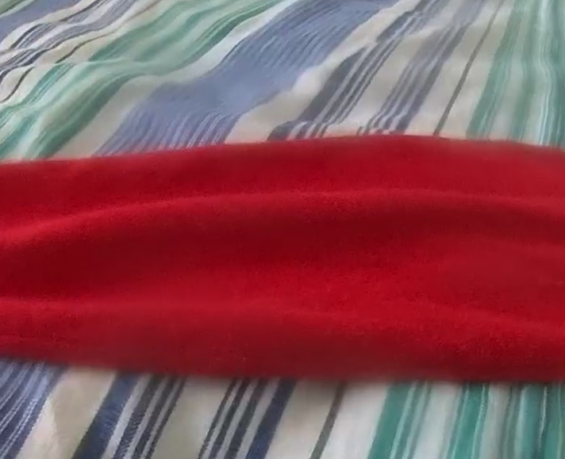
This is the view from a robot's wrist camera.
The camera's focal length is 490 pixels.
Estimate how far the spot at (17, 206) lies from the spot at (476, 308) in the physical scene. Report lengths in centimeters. around 15.8 centimeters
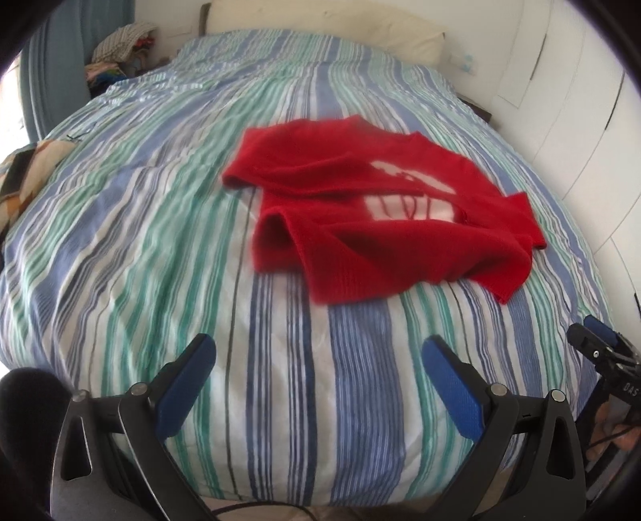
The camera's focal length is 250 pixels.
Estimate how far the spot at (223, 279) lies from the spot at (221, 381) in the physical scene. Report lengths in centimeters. around 8.2 centimeters
